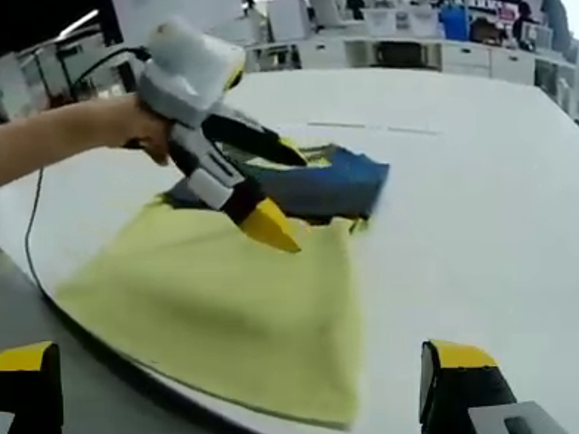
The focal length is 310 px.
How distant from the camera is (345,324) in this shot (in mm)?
258

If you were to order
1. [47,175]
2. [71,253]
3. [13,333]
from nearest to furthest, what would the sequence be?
[13,333]
[71,253]
[47,175]

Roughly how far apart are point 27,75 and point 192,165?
669.4 cm

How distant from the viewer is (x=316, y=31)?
8.773 ft

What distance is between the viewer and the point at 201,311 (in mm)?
291

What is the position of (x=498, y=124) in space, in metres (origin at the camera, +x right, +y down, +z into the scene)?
(0.483, -0.201, 0.569)

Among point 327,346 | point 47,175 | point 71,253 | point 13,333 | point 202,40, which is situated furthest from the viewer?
point 47,175

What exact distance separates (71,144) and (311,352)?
0.921 ft

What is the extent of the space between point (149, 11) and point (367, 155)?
124.50 inches

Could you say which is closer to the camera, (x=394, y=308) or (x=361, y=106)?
(x=394, y=308)

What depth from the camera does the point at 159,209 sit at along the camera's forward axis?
0.456 metres

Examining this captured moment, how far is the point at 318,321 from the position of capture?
10.46 inches

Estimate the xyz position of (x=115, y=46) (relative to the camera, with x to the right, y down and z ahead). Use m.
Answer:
(-2.039, -2.112, 2.952)

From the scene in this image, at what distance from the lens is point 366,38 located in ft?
6.876

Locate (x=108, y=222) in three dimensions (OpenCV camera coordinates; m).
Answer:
(-0.295, 0.011, 0.450)

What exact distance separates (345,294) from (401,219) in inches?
5.45

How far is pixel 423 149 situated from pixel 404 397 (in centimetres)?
42.4

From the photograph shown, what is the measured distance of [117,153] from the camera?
0.720 metres

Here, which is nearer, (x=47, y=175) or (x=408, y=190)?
(x=408, y=190)

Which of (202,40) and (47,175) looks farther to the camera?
(47,175)

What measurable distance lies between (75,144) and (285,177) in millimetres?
308

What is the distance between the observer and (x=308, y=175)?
472 mm

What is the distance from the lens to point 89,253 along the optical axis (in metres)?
0.389
